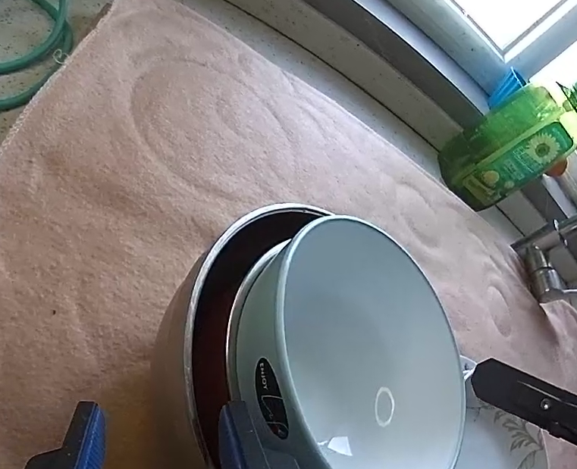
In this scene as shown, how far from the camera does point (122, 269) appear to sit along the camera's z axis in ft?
0.682

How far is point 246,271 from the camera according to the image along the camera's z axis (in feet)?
0.525

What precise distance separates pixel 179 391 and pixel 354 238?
89 mm

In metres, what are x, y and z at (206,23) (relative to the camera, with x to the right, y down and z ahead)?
(-0.059, -0.180, 0.361)

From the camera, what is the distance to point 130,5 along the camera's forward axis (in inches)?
11.85

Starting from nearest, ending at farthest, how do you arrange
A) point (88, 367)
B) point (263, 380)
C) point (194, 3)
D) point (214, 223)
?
point (263, 380), point (88, 367), point (214, 223), point (194, 3)

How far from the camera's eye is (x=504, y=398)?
0.818 feet

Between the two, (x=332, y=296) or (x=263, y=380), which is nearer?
(x=263, y=380)

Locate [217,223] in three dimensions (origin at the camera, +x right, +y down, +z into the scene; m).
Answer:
(-0.039, -0.006, 0.257)

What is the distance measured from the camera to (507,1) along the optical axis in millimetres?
594

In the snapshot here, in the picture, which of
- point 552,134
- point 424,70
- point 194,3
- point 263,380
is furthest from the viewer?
point 424,70

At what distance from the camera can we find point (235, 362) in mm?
137

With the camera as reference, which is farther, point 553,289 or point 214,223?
point 553,289

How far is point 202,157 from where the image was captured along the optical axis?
27.3 cm

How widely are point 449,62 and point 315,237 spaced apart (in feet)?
1.876

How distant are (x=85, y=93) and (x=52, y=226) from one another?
0.089 m

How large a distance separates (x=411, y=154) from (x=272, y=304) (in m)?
0.475

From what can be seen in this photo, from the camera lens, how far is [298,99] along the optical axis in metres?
0.384

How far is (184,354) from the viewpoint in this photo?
0.129 meters

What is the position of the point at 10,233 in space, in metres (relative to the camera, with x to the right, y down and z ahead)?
(-0.120, -0.003, 0.178)

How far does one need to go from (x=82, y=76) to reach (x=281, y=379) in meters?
0.208

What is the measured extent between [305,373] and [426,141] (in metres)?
0.526
